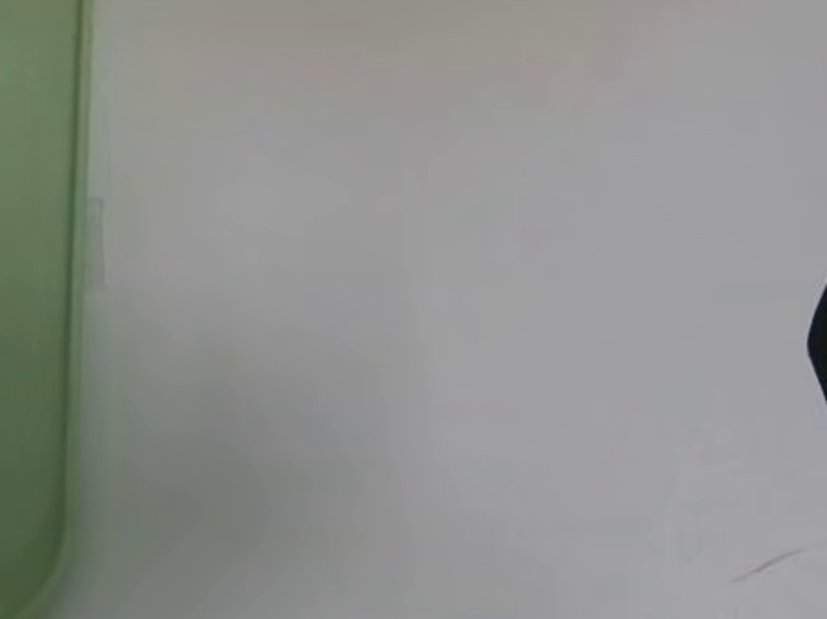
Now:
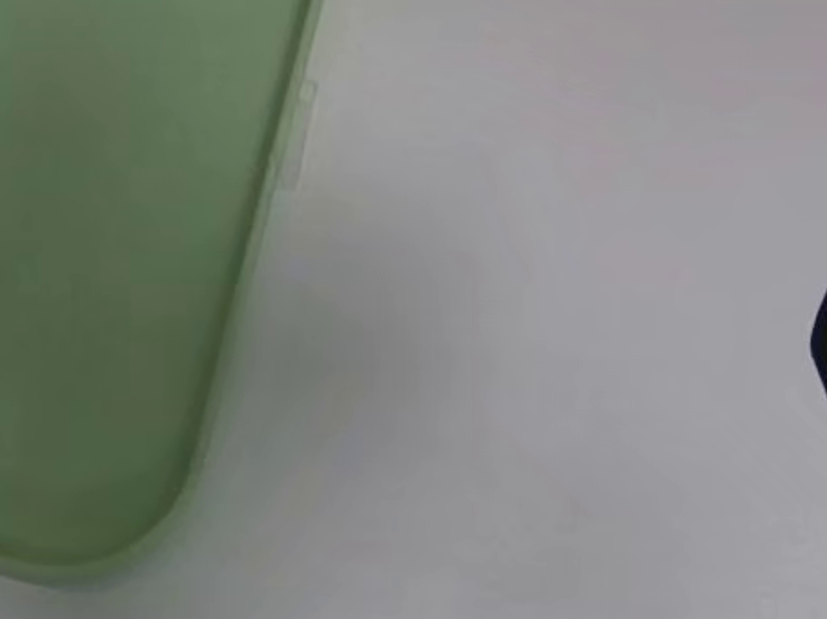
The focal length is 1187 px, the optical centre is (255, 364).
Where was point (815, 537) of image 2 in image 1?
[577, 461]
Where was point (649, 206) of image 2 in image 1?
[383, 234]
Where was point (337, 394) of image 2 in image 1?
[168, 444]
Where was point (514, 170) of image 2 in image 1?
[270, 232]
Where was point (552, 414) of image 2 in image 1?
[345, 416]
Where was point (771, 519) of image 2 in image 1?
[539, 455]
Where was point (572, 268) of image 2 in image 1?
[334, 297]
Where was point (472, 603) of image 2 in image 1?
[316, 585]
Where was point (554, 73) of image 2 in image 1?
[284, 149]
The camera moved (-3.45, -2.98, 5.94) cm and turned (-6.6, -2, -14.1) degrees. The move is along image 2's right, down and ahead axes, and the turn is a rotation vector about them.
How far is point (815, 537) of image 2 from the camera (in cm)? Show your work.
Same point in image 1: (577, 461)
Lens distortion: small
Without the rotation = (577, 461) rotated by (6.6, 2, 14.1) degrees = (602, 407)
Disparity in x = 602 - 815 = -213 px
Pixels from centre = 602 - 255 = 347 px
Depth = (focal length * move right - pixels from centre * move ahead) / disparity = (1187 * (-3.45) - 347 * 5.94) / (-213) = (-4095.15 - 2061.18) / (-213) = -6156.33 / (-213) = 28.9 cm
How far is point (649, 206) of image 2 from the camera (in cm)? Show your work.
Same point in image 1: (383, 234)
Lens distortion: small
Without the rotation = (383, 234) rotated by (6.6, 2, 14.1) degrees = (473, 135)
Disparity in x = 473 - 649 = -176 px
Pixels from centre = 473 - 255 = 218 px
Depth = (focal length * move right - pixels from centre * move ahead) / disparity = (1187 * (-3.45) - 218 * 5.94) / (-176) = (-4095.15 - 1294.92) / (-176) = -5390.07 / (-176) = 30.6 cm
